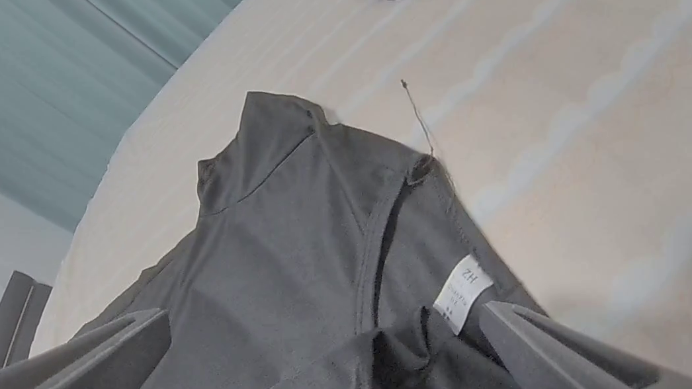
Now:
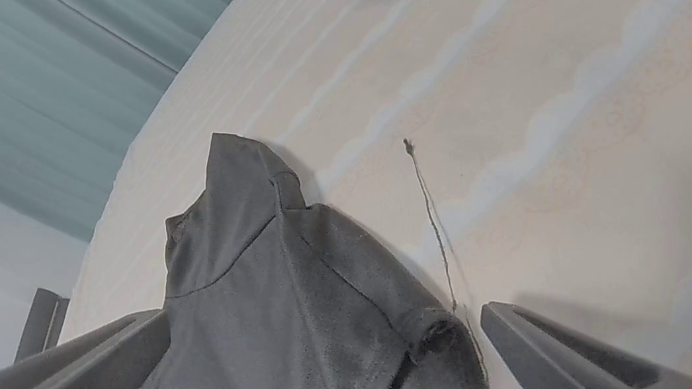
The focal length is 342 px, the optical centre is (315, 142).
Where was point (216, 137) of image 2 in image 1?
[250, 94]
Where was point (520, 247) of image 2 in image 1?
[469, 122]
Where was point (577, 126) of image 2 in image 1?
[501, 62]
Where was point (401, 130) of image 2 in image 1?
[399, 76]
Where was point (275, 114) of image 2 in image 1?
[298, 82]
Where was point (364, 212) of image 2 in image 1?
[373, 125]
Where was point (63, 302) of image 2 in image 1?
[39, 286]
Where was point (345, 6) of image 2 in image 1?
[357, 5]
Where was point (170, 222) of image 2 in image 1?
[202, 164]
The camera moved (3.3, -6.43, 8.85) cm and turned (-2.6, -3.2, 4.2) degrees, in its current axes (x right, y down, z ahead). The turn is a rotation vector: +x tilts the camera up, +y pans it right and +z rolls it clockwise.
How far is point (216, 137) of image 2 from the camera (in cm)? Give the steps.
In image 1: (250, 94)
Lens distortion: small
Corrected for the turn = (250, 94) rotated by (2.6, 3.2, -4.2) degrees = (265, 83)
Shift in y = 83 - 137 = -54 px
Pixels from centre = 83 - 142 = -59 px
Depth = (focal length · move down - pixels from centre · move ahead) / shift = (342 · (-6.43) - (-59) · 8.85) / (-54) = (-2199.06 - (-522.15)) / (-54) = -1676.91 / (-54) = 31.1 cm
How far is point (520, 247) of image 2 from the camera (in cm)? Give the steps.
In image 1: (469, 122)
Lens distortion: too large to triangulate
Depth by eye ≈ 10.4 cm
